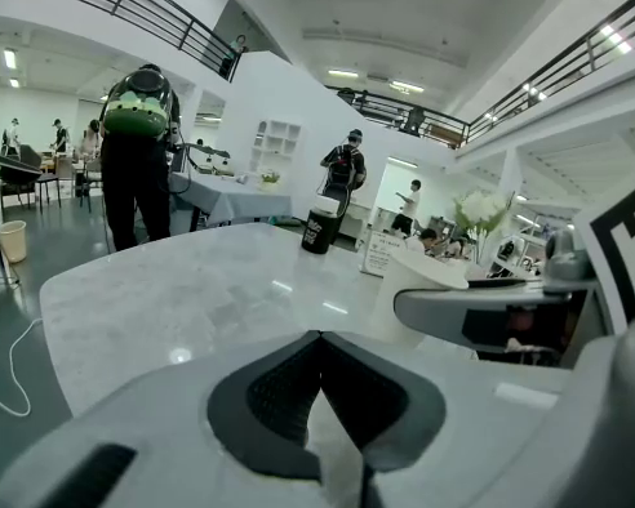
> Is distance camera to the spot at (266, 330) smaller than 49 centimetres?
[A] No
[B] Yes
B
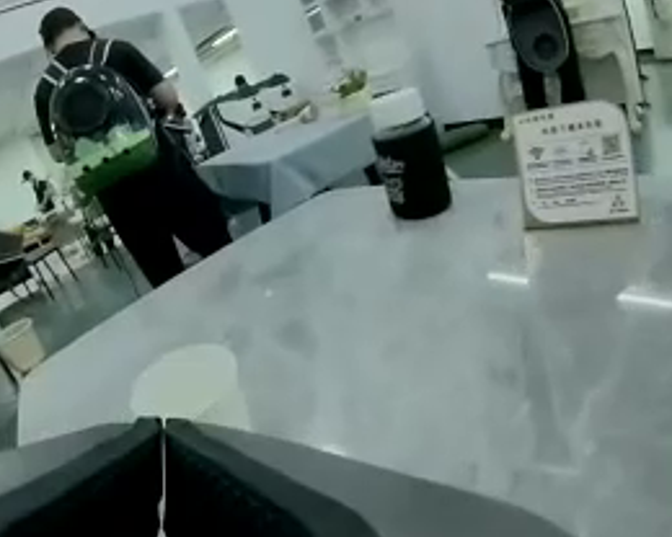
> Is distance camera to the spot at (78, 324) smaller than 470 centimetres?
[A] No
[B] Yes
B
